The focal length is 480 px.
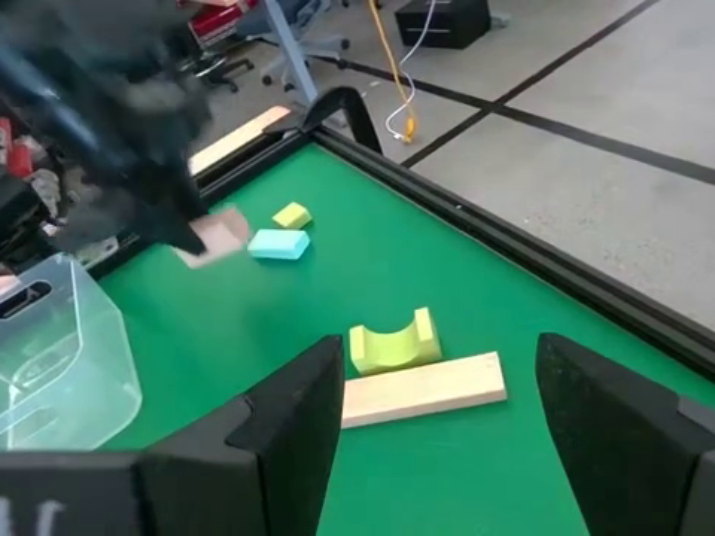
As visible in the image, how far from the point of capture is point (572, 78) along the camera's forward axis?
214.7 centimetres

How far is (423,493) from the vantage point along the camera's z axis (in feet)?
0.932

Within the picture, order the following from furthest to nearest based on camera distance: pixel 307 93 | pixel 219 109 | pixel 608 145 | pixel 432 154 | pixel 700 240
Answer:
pixel 219 109 → pixel 307 93 → pixel 432 154 → pixel 608 145 → pixel 700 240

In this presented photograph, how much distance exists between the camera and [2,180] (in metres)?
0.529

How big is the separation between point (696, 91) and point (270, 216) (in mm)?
1985

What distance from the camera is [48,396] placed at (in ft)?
1.167

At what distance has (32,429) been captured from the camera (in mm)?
363

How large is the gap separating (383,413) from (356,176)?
31.8cm

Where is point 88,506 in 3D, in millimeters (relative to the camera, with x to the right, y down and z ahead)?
(-20, 18, 37)

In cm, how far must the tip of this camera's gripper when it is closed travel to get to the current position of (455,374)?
22.1

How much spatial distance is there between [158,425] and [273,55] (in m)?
3.794

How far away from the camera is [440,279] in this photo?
0.403m

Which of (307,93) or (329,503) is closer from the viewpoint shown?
(329,503)

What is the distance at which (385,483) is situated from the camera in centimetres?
29.8

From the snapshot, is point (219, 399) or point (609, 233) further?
point (609, 233)

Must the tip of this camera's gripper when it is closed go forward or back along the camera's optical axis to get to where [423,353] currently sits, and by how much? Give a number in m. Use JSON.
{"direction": "forward", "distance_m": 0.226}

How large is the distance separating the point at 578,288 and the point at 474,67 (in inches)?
98.98

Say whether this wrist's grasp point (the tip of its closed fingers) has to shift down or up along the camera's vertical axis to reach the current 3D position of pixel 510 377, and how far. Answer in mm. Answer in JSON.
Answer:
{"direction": "down", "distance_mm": 55}

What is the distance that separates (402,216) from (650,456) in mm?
425

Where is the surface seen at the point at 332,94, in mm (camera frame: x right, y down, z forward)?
(-31, -232, 645)

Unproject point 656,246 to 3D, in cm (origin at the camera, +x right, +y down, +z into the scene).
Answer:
(88.2, -6.4, 134.6)

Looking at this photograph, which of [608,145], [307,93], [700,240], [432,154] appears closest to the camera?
[700,240]

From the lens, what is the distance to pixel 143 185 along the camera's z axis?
373 millimetres

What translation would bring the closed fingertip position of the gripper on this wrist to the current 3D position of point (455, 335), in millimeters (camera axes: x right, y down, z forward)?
(55, 32, 248)

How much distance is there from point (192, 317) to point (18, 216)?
23.5 centimetres

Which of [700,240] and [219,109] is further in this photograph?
[219,109]

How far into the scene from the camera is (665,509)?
59 mm
